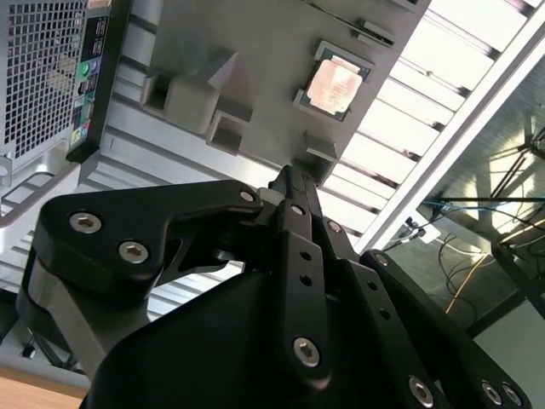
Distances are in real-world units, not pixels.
### Could you work out the distance between the spot at pixel (395, 76) and the spot at pixel (75, 162)? Roughly is fine.
About 328 millimetres.

### Based on this photo, what's the distance between the spot at pixel (17, 269) and the spot at pixel (108, 341)? Roughly is fine.
Estimated: 535 millimetres.

### How far does the spot at pixel (17, 269) lie from the point of view of this shot? Roughly is fine.
The depth is 477 millimetres.

### Find the distance between the spot at pixel (108, 341) and the camera. Roughly is fine.
Roughly 63 millimetres.

### Is the spot at pixel (75, 162) further away from the camera than the spot at pixel (24, 161)?
Yes

### If I'm looking through this camera, how far away is the spot at pixel (395, 76)? Roughly is fine.
Looks like 332 millimetres.

### Under 100 millimetres from the camera, the spot at pixel (280, 52)?
No

### distance camera the spot at pixel (437, 371)
Roughly is fine.
90 millimetres or so.

